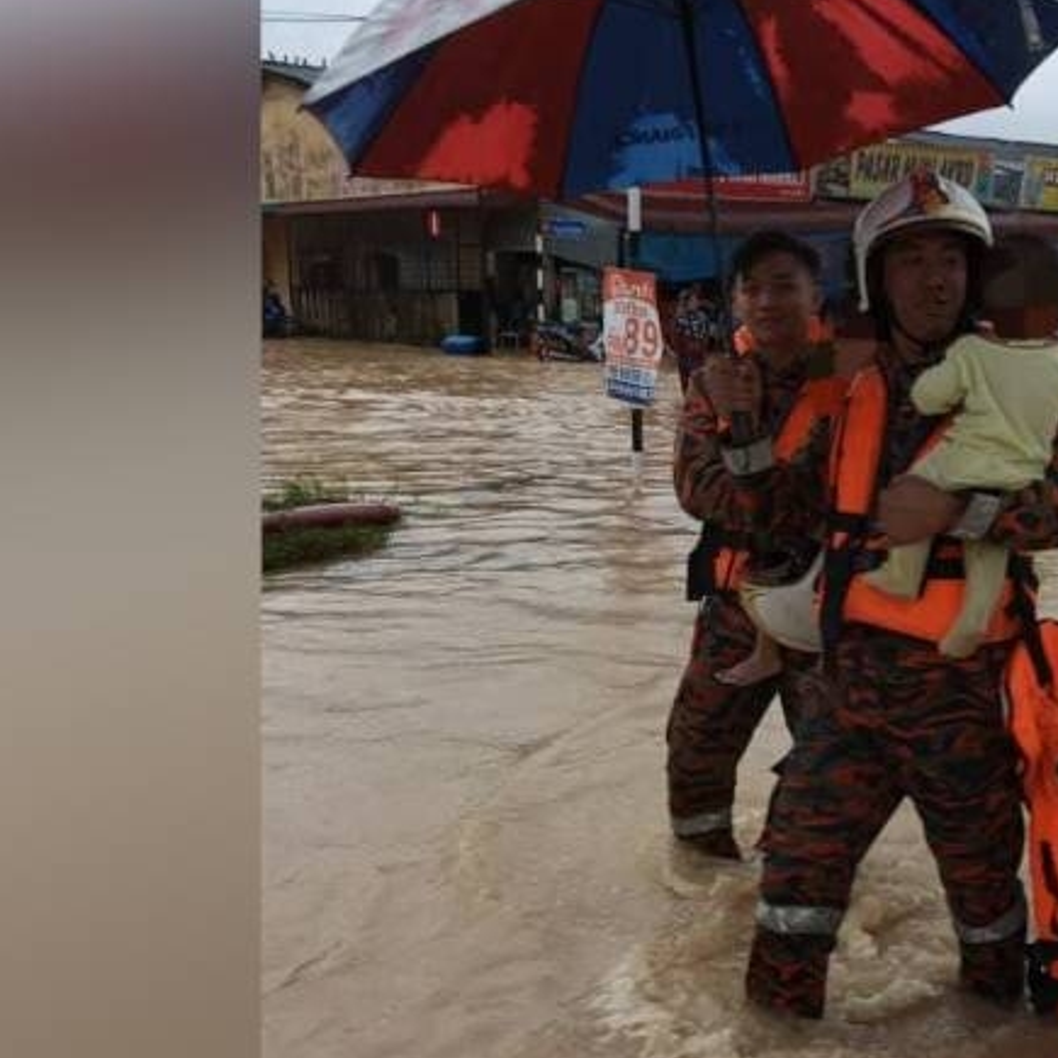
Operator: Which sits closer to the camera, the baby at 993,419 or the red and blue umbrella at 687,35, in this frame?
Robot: the baby
